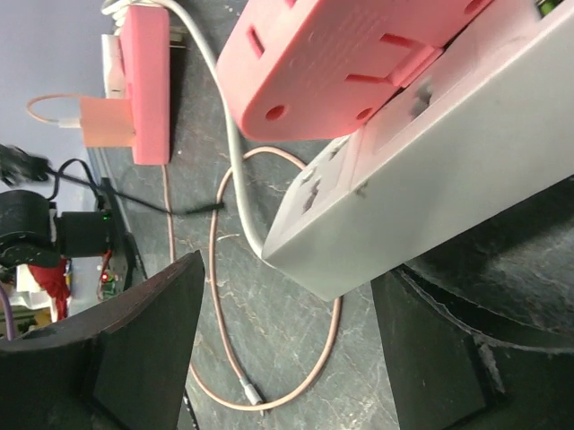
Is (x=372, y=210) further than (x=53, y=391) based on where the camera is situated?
Yes

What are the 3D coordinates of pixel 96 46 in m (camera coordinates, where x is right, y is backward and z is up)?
(-0.327, -0.665, 0.290)

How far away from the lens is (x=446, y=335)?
78mm

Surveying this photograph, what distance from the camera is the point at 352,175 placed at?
4.37 inches

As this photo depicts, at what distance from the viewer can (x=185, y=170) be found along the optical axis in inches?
13.47

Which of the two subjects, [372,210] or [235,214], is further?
[235,214]

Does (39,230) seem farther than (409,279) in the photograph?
Yes

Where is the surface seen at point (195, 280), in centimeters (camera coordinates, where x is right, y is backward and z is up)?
(-3.2, -13.7, -2.3)

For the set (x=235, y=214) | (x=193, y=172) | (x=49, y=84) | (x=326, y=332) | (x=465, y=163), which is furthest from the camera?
(x=49, y=84)

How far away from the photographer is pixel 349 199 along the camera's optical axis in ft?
0.358

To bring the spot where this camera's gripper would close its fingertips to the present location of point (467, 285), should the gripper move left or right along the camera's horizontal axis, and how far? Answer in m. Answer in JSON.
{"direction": "right", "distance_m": 0.063}

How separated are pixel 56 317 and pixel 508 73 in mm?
1167

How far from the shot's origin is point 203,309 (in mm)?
311

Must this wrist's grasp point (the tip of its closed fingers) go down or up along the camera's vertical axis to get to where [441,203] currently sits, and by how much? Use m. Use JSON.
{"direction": "up", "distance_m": 0.020}

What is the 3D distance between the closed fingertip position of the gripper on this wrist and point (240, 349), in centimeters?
13.8

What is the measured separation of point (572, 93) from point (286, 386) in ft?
0.643

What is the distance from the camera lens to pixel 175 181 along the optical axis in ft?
1.185

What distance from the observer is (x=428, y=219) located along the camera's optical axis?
0.105 metres

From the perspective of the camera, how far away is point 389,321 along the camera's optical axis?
12.1 centimetres

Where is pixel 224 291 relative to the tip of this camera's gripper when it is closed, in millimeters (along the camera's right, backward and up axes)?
(-45, -131, -38)

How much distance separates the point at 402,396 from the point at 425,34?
0.096 m

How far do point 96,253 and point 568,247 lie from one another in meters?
0.530

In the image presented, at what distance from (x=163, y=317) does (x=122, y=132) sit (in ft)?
0.938

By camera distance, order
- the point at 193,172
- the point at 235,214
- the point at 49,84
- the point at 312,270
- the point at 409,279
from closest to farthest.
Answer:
the point at 409,279
the point at 312,270
the point at 235,214
the point at 193,172
the point at 49,84

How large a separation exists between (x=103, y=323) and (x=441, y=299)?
0.257 ft

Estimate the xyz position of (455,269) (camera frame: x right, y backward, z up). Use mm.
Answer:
(60, -137, -19)

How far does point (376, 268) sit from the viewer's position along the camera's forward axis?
0.406 ft
